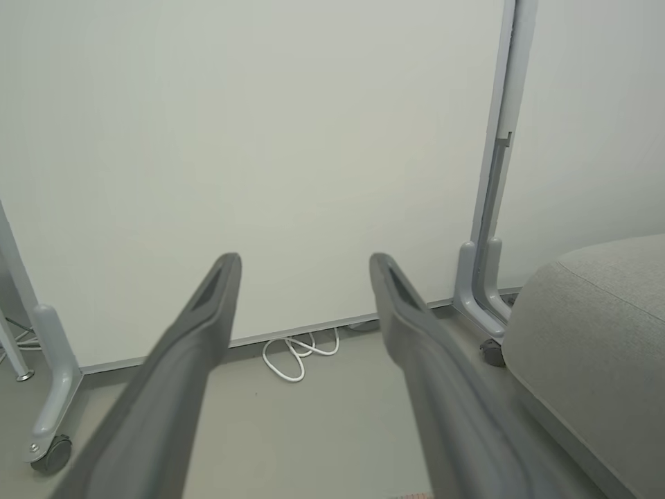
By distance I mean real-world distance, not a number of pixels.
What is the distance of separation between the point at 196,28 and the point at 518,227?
853 mm

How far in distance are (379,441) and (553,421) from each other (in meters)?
0.296

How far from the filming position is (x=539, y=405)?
59.4cm

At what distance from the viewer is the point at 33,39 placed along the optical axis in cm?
46.7

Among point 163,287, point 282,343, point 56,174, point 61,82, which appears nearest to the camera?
point 61,82

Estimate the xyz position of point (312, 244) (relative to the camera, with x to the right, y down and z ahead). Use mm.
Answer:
(-44, -10, 745)

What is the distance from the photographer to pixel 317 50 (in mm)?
591

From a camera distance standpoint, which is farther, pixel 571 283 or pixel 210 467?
pixel 210 467

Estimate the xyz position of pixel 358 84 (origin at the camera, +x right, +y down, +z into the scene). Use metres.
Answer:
(0.050, -0.315, 0.636)

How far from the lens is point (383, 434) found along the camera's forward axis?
657mm

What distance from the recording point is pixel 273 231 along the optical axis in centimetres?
70.8

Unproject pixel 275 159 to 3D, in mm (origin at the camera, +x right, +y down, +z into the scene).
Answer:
(-110, -176, 648)

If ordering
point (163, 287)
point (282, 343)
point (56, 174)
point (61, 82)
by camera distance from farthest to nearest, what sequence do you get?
1. point (282, 343)
2. point (163, 287)
3. point (56, 174)
4. point (61, 82)

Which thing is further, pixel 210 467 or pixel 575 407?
pixel 210 467

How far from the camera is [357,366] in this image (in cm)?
81.6

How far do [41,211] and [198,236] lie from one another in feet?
0.899

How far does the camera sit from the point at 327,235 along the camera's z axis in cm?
74.7

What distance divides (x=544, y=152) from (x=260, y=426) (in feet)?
2.907

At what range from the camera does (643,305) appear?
441mm

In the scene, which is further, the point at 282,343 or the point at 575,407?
the point at 282,343

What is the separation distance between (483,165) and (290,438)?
0.712m

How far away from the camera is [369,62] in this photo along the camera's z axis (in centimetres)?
62.5

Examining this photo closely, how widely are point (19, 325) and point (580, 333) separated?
1.229 m
